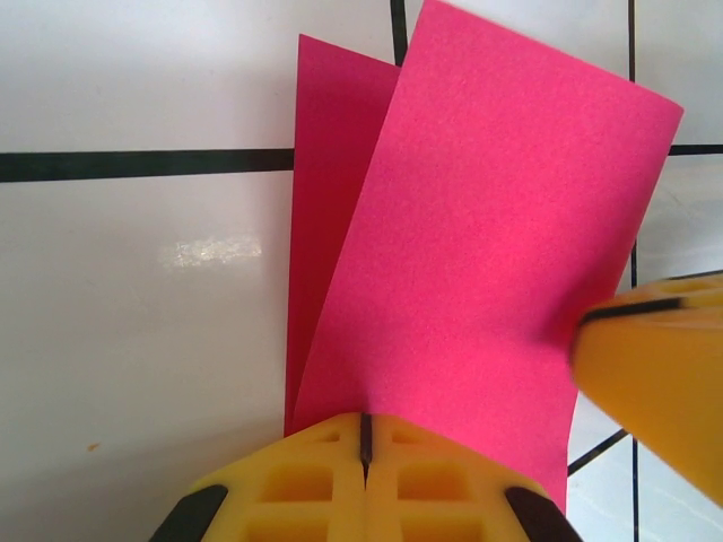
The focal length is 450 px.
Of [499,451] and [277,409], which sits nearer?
[277,409]

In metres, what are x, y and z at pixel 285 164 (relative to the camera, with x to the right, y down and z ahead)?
(-0.014, -0.020, 0.082)

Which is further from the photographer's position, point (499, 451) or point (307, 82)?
point (499, 451)

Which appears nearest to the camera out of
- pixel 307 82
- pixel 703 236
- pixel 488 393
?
pixel 307 82

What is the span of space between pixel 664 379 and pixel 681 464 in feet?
0.048

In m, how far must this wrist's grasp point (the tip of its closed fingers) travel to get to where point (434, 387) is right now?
0.021

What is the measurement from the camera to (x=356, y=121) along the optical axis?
9.0 centimetres

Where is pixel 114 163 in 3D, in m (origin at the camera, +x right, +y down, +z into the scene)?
(-0.037, -0.017, 0.067)

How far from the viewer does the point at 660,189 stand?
0.164 m

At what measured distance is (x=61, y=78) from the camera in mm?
63

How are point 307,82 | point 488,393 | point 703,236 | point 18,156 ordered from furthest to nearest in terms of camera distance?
1. point 703,236
2. point 488,393
3. point 307,82
4. point 18,156

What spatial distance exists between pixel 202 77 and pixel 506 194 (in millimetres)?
69

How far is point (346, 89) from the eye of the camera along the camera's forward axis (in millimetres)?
88

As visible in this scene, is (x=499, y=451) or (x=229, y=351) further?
(x=499, y=451)

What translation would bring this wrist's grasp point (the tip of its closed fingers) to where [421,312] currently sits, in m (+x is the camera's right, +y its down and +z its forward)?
(0.012, -0.026, 0.006)

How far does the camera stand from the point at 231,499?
6.2 cm

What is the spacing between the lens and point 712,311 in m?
0.088

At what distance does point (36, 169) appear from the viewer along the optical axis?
62mm

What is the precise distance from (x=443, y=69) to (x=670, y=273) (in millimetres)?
139

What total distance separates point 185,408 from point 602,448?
0.472ft

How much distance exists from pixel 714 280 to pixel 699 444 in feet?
0.172

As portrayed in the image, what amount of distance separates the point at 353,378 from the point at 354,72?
6.2 cm

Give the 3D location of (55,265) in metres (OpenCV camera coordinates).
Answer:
(-0.044, -0.001, 0.064)

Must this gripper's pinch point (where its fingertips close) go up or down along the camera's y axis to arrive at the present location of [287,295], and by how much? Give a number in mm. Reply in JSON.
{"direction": "up", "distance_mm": 30}

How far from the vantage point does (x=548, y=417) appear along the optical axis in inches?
5.09

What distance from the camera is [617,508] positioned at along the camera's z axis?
0.163m

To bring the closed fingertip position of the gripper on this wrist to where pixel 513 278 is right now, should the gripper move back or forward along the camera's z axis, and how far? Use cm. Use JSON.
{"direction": "forward", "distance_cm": 1.9}
